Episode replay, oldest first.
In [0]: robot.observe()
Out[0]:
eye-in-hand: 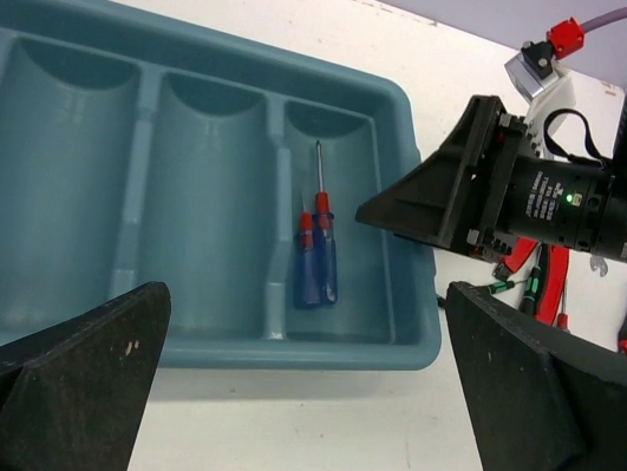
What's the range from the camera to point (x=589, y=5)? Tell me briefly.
69.9 cm from the camera.
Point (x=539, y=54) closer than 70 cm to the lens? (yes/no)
yes
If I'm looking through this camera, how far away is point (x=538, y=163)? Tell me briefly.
30.1 cm or so.
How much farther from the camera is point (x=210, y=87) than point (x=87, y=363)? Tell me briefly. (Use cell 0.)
Depth difference is 35.0 cm.
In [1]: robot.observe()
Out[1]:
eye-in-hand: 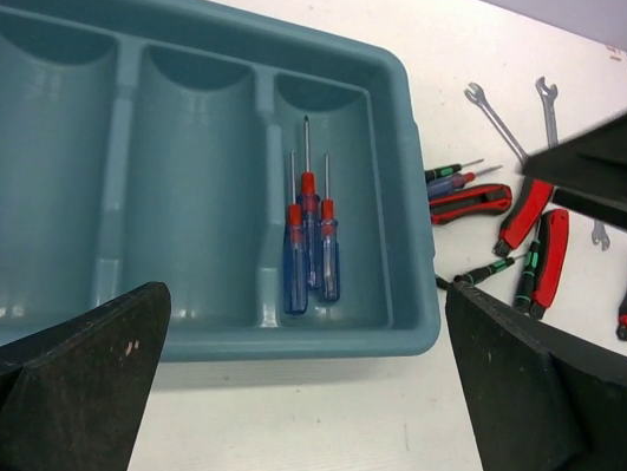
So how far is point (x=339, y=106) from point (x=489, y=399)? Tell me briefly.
Straight line: 42.2 cm.
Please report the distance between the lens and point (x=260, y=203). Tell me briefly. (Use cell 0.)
Approximately 42.5 cm.
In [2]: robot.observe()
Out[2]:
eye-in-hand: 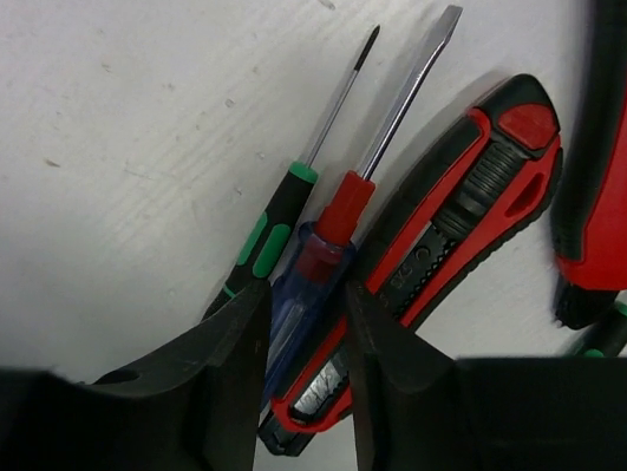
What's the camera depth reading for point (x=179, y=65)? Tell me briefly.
About 13.5 cm from the camera.
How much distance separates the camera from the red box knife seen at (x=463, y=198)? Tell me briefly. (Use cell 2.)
12.8 cm, roughly.
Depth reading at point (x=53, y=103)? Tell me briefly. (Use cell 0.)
Point (x=53, y=103) sits about 41.5 cm away.
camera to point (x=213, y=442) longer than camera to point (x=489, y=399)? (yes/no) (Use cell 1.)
yes
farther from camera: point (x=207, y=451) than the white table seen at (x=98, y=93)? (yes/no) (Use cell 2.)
no
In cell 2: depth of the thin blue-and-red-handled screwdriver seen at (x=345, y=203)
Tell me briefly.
Roughly 13.4 cm.
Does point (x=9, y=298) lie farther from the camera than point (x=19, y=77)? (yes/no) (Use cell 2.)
yes
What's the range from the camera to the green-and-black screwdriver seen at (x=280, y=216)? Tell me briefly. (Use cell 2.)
14.1 cm from the camera.
